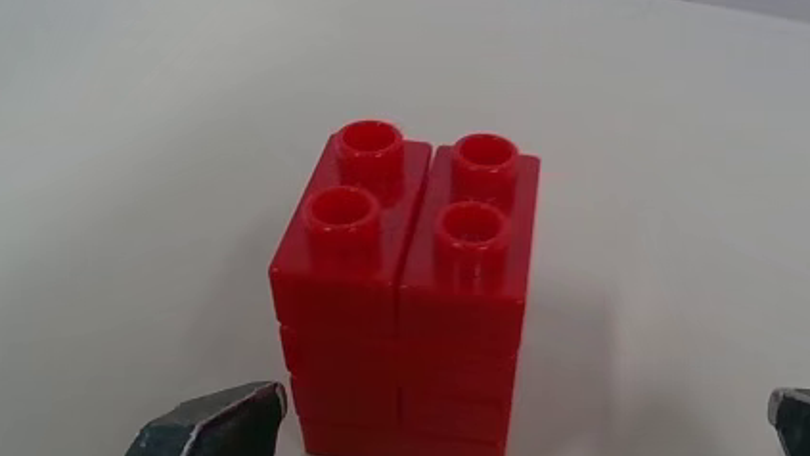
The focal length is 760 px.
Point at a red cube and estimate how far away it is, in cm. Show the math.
Location: (405, 305)
Endpoints: (271, 280), (523, 310)
Apparent span = sqrt((523 - 271)^2 + (310 - 280)^2) = 254 px
True span: about 3.1 cm
Depth = focal length * true span / apparent span = 760 * 3.1 / 254 = 9.3 cm
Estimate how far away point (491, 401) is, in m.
0.10
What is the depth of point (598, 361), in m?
0.13
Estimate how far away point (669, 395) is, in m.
0.13
